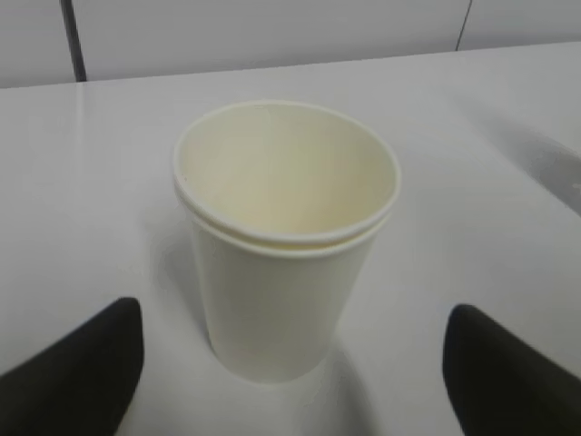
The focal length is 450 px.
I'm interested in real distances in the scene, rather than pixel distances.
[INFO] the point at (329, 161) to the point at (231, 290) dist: 6.4 centimetres
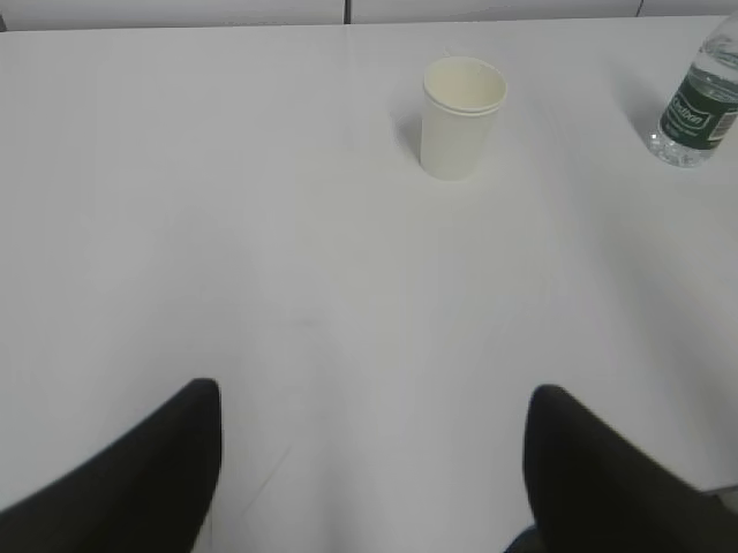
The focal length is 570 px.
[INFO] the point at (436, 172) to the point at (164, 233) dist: 23.5 centimetres
